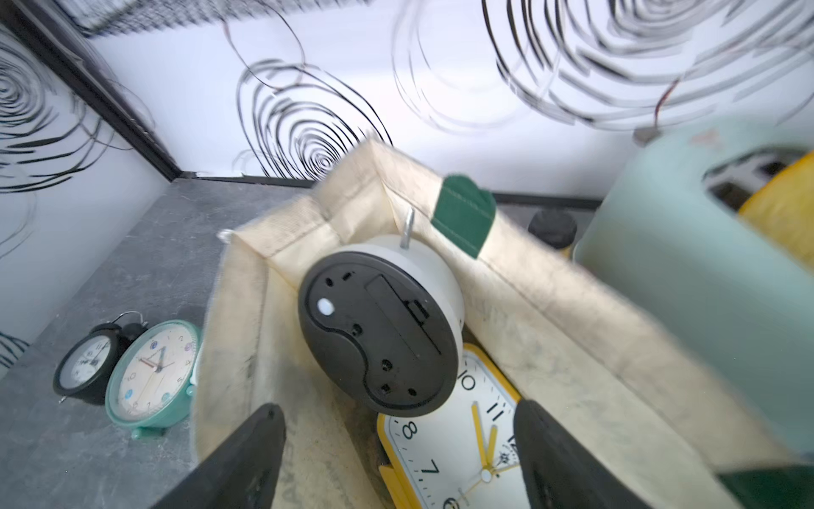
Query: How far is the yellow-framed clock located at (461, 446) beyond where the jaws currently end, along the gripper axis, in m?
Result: 0.061 m ahead.
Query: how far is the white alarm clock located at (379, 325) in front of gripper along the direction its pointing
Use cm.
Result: I'd say 7.9 cm.
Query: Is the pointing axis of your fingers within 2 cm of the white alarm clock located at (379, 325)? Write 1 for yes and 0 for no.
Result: 0
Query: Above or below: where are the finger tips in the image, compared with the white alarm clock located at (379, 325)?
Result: The finger tips appear below the white alarm clock located at (379, 325) in the image.
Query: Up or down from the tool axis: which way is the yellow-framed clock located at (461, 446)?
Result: Go down.
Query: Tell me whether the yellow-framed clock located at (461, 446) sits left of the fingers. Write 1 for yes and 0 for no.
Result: 0
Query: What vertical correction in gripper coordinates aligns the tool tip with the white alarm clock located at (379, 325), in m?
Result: It's 0.031 m down in the gripper's frame.
